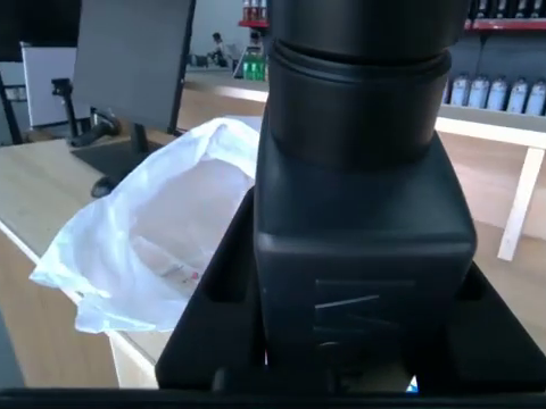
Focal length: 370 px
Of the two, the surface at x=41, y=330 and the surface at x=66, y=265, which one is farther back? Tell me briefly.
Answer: It would be the surface at x=41, y=330.
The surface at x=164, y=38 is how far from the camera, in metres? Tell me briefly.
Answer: The surface at x=164, y=38 sits about 0.662 metres away.
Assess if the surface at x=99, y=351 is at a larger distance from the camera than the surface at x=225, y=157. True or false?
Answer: true
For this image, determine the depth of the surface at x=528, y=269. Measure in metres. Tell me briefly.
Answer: The surface at x=528, y=269 sits about 0.451 metres away.
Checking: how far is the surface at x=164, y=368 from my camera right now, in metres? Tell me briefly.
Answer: Somewhere near 0.066 metres.
